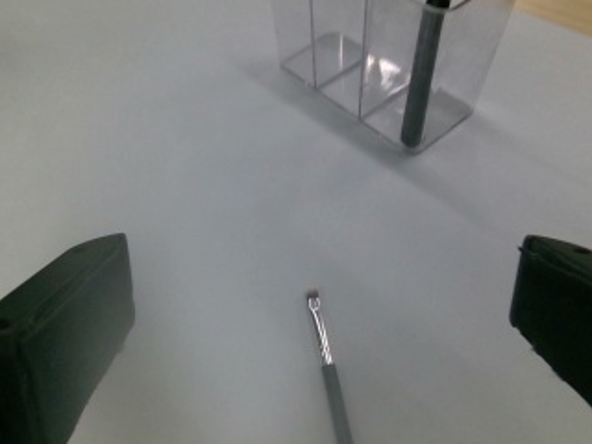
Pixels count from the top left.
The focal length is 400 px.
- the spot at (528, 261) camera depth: 0.080m
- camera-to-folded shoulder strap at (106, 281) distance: No folded shoulder strap in view
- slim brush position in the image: (328, 363)
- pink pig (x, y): Not in this picture
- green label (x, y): No green label in view
